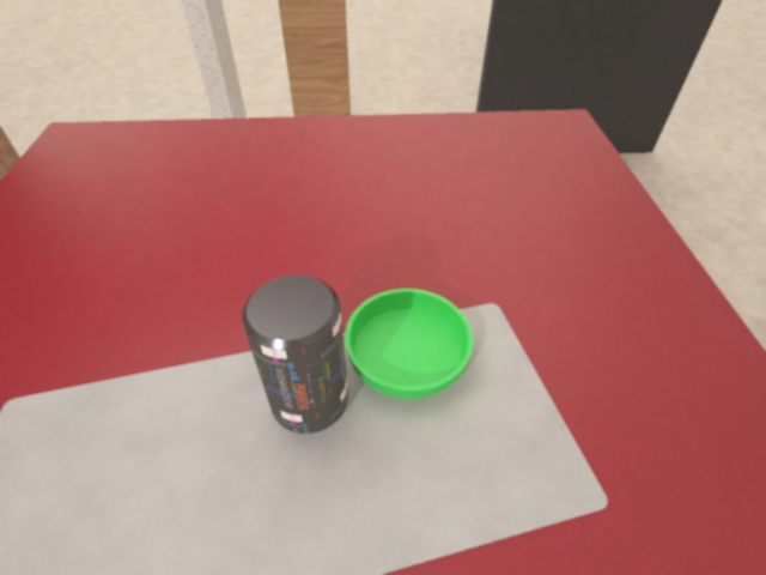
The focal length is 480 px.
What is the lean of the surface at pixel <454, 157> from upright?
90°
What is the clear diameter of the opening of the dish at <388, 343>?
10.5 cm
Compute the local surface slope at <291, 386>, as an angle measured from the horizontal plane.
90°
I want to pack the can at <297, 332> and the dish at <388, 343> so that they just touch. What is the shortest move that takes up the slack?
1.0 cm
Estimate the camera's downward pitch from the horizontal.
47°
